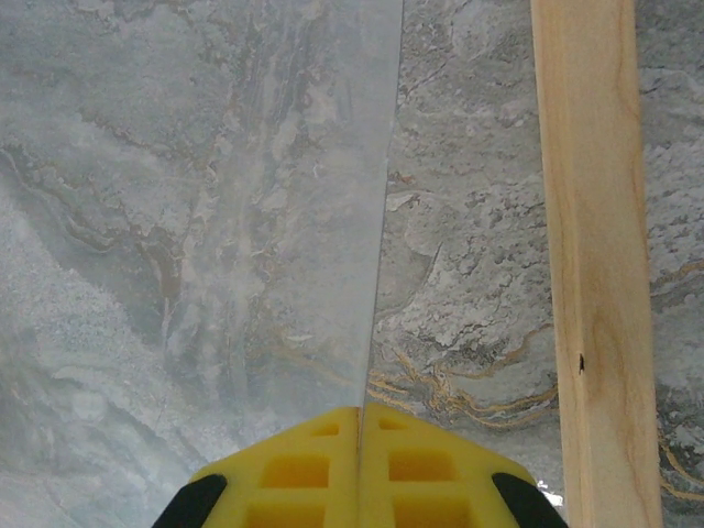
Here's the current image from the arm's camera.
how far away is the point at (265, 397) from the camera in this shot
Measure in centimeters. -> 16.3
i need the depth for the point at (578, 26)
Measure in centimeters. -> 10.8
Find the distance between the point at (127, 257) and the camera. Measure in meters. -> 0.183
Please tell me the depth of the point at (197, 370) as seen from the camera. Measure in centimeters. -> 17.5
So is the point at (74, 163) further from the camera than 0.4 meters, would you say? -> No.
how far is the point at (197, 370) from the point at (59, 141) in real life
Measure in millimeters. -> 122
